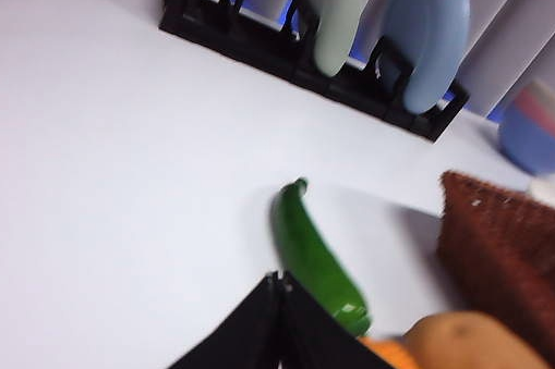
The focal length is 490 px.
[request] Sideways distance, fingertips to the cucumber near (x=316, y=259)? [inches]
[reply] right 0.9 inches
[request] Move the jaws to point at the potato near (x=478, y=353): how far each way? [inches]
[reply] right 4.2 inches; down 4.1 inches
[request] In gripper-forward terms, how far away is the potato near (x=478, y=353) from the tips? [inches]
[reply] about 4.0 inches
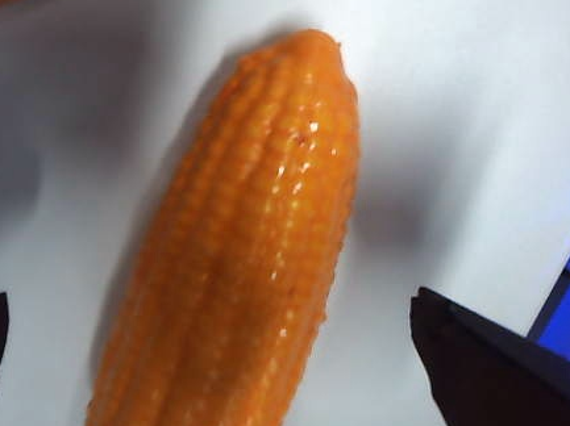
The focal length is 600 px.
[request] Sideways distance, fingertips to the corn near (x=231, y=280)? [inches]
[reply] right 0.2 inches
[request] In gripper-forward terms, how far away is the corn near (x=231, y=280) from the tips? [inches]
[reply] about 0.4 inches
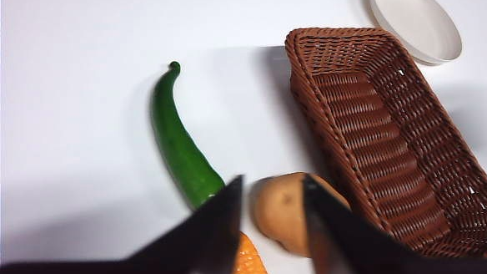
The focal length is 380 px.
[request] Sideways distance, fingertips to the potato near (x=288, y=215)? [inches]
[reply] right 0.5 inches
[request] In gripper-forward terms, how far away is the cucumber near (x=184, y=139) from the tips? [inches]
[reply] about 7.0 inches
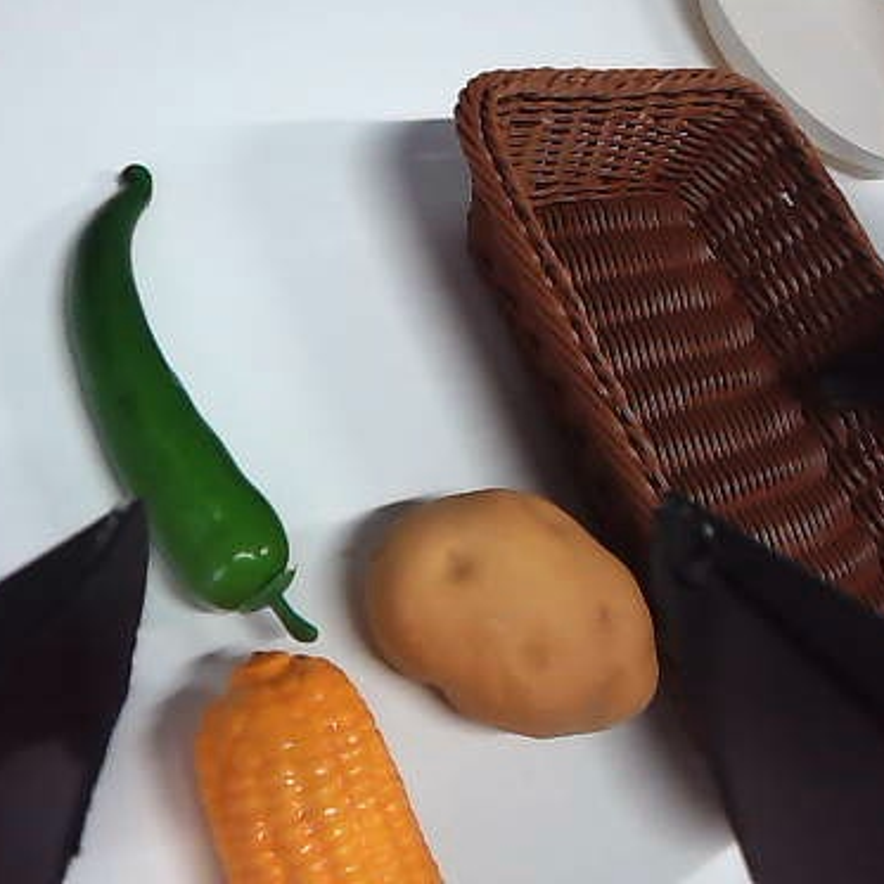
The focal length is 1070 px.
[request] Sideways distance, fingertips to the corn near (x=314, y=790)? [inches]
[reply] left 0.8 inches
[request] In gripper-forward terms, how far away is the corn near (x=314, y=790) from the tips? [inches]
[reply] about 3.6 inches
